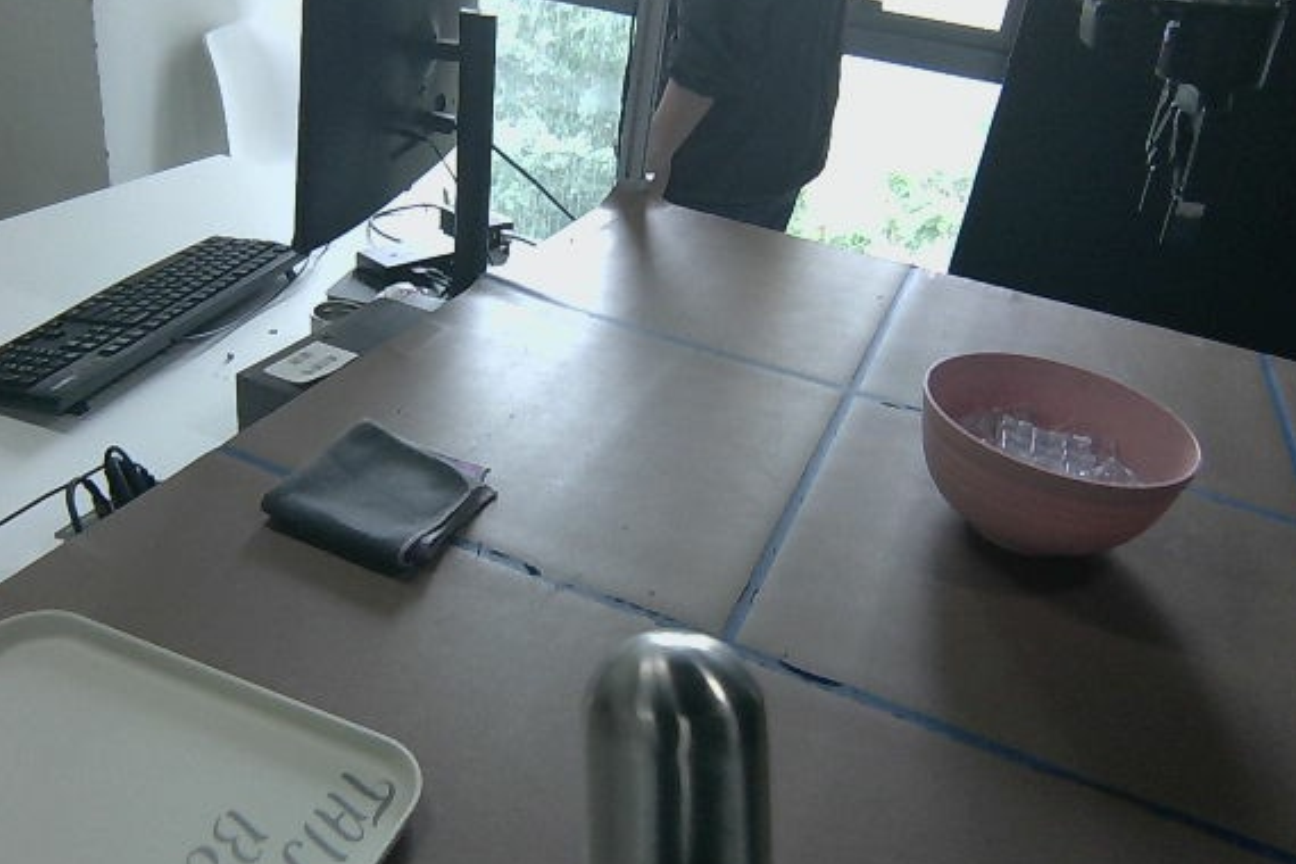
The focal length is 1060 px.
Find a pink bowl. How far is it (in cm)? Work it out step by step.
Position in the image: (1033, 510)
Endpoints: (926, 453), (1199, 453)
Size in pixels = 1199 - 926 = 273 px
True size ≈ 19.6 cm
Depth = focal length * true size / size in pixels = 1060 * 19.6 / 273 = 76.1 cm
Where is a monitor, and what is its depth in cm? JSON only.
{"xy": [396, 96], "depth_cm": 116.0}
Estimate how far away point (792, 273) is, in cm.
125.6
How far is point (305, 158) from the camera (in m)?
0.997
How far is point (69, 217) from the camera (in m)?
1.409
